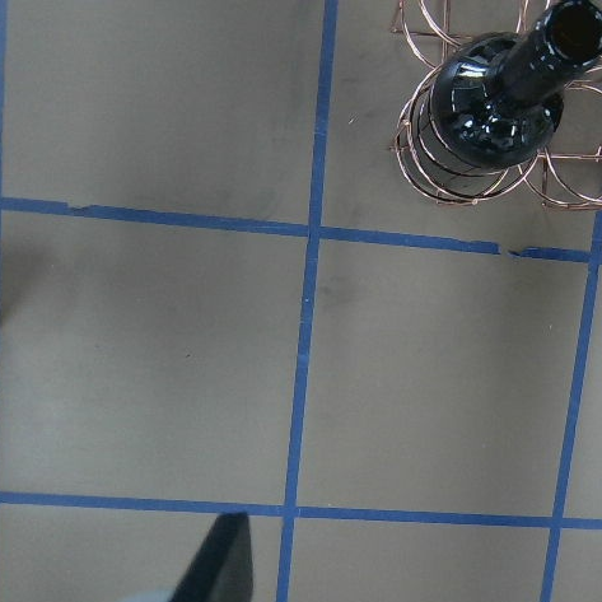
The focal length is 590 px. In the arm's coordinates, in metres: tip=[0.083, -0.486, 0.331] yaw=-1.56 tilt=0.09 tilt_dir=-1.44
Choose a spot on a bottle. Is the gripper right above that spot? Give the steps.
Bottle: pixel (494, 107)
Going straight down, the gripper lands at: (364, 343)
Error right in the picture ≈ 0.059 m
Error up in the picture ≈ 0.145 m
Picture right, in the arm's axes = (cos(yaw), sin(yaw)) = (cos(-1.56), sin(-1.56)) = (0.011, -1.000)
Picture up, in the arm's axes = (-sin(yaw), cos(yaw)) = (1.000, 0.011)
Move = error right * picture right + error up * picture up = 0.059 * (0.011, -1.000) + 0.145 * (1.000, 0.011) = (0.146, -0.057) m
Target = tip + move = (0.083, -0.486) + (0.146, -0.057) = (0.229, -0.543) m
Distance to move = sqrt(0.146^2 + (-0.057)^2) = 0.157 m
Lined up (within 0.02 m)? 0.157 >= 0.02, so no
